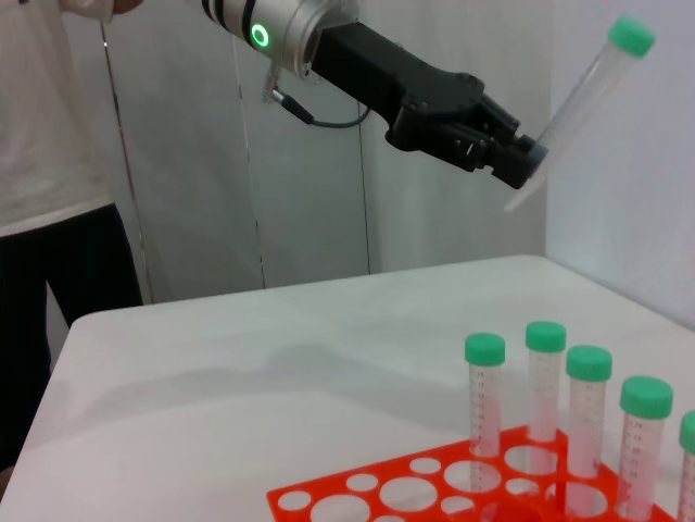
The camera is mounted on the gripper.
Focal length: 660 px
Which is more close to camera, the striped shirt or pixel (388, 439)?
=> I can't see the striped shirt here.
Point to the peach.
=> I don't see a peach.
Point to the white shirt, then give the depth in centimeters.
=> (43, 131), 111.0 cm
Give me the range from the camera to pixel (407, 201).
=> 159.5 cm
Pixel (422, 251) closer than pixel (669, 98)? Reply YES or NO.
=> NO
